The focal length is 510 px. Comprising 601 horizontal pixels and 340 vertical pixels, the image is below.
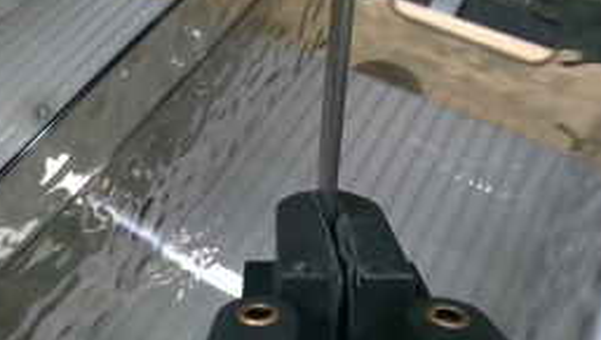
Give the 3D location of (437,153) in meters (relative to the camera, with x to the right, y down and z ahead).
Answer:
(0.069, -0.008, 0.264)

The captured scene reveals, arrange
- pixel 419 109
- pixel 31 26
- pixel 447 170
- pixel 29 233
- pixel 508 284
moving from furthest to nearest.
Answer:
pixel 31 26
pixel 419 109
pixel 447 170
pixel 508 284
pixel 29 233

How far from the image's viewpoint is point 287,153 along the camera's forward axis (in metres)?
0.260

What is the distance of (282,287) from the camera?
0.252 feet

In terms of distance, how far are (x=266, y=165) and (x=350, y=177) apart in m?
0.042

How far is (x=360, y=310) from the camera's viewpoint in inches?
3.05

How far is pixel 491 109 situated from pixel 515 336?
0.400ft

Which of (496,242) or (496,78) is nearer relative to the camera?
(496,242)

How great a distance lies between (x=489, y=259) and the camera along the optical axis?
23.2 cm

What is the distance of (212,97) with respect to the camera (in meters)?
0.212

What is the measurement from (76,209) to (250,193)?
96 millimetres

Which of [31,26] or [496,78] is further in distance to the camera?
[31,26]

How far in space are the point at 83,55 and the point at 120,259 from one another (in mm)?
147

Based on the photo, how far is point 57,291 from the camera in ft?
0.566

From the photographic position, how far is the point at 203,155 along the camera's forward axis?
0.742 feet

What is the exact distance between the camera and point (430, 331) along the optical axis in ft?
0.222

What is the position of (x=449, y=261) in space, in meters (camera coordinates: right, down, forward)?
(0.067, 0.041, 0.231)
